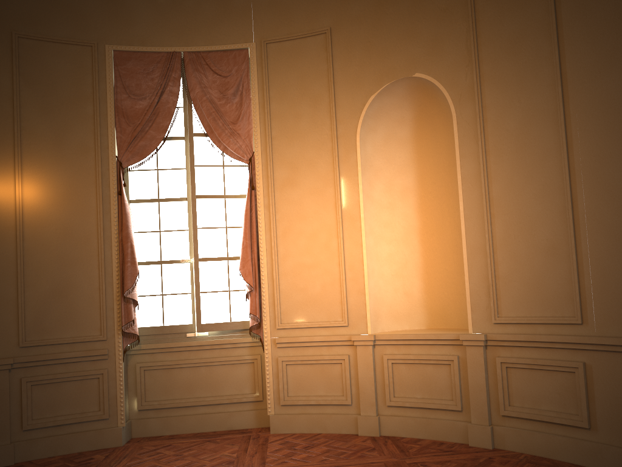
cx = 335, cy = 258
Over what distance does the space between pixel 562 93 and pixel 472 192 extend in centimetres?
98

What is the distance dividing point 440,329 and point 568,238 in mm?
1583

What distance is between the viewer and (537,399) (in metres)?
3.99

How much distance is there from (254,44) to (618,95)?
3.35 m

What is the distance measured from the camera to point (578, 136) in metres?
3.72

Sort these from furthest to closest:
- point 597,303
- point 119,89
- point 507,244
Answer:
point 119,89
point 507,244
point 597,303

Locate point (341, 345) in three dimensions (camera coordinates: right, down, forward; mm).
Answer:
(48, 802, 4955)

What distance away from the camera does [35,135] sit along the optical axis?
16.0 ft

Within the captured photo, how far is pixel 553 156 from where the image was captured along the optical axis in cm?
388

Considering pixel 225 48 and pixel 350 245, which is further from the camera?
pixel 225 48

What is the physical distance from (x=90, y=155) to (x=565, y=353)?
14.5 ft

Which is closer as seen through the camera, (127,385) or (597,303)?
(597,303)

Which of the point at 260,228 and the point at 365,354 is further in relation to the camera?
the point at 260,228

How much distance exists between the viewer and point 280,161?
5.18 metres

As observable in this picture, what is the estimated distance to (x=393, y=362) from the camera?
4.74 m

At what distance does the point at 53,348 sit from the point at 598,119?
4.75 meters

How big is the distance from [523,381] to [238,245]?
9.59 ft

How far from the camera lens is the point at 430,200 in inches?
201

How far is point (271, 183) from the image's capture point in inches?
204

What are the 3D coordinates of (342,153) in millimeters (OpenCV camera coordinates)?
(60, -977, 5023)

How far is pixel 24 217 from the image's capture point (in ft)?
15.6

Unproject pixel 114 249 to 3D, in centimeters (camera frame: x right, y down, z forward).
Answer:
(-207, -8, 504)

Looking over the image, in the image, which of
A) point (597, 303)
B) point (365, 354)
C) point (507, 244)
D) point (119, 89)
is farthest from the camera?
point (119, 89)
